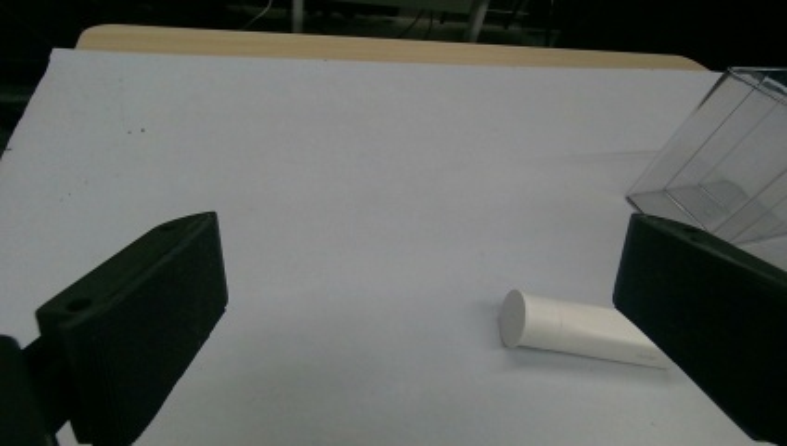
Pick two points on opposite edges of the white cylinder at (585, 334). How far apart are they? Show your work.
Real span ≈ 2.4 cm
Endpoints: (582, 356), (589, 306)
Span in the image = √((589 - 582)² + (356 - 306)²) = 50 px
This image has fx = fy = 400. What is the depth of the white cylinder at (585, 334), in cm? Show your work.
Depth = focal length · real span / span in the image = 400 · 2.4 / 50 = 19.2 cm
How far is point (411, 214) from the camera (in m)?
0.251
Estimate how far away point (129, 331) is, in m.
0.061
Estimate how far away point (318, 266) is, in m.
0.212
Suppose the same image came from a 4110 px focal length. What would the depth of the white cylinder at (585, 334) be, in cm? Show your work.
Depth = focal length · real span / span in the image = 4110 · 2.4 / 50 = 197.3 cm
